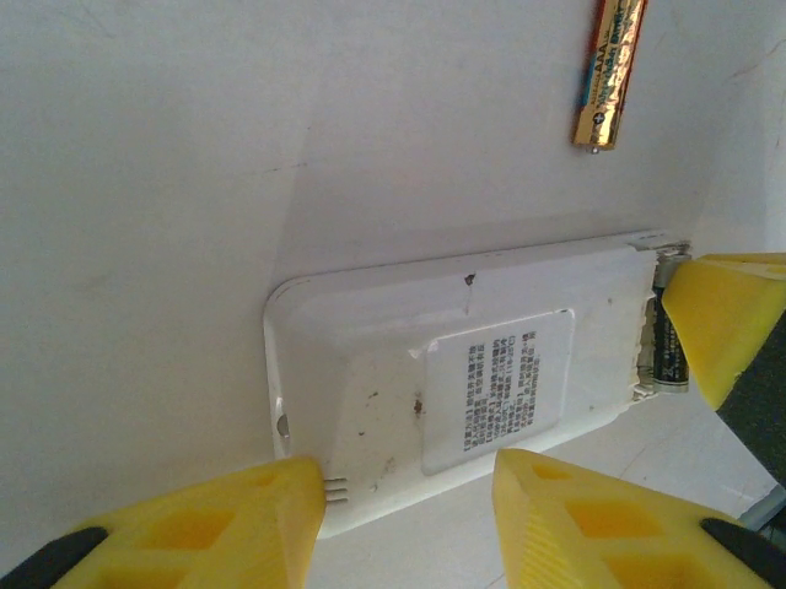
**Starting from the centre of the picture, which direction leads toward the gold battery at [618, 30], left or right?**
right

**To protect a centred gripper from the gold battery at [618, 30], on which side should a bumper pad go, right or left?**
right

